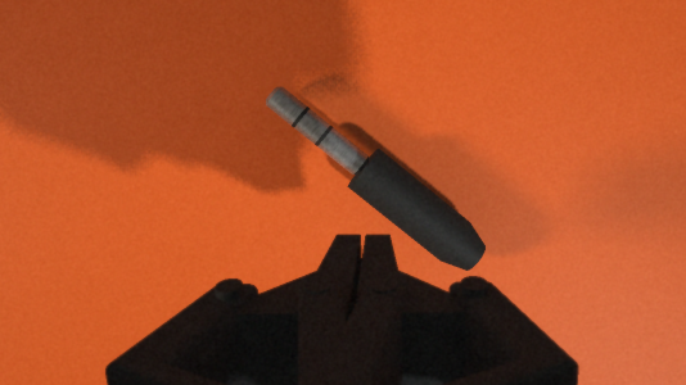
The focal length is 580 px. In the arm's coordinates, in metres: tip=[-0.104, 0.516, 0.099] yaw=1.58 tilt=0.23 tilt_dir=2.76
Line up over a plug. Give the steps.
Plug: at (388, 188)
Where the gripper would land: (362, 235)
Error right in the picture ≈ 0.006 m
Error up in the picture ≈ 0.015 m
Picture right, in the arm's axes = (cos(yaw), sin(yaw)) = (cos(1.58), sin(1.58)) = (-0.009, 1.000)
Picture up, in the arm's axes = (-sin(yaw), cos(yaw)) = (-1.000, -0.009)
Move = error right * picture right + error up * picture up = 0.006 * (-0.009, 1.000) + 0.015 * (-1.000, -0.009) = (-0.015, 0.006) m
New position = tip + move = (-0.104, 0.516) + (-0.015, 0.006) = (-0.119, 0.522) m
Length of the move = sqrt((-0.015)^2 + 0.006^2) = 0.016 m
Lined up already (within 0.02 m)? 0.016 < 0.02, so yes
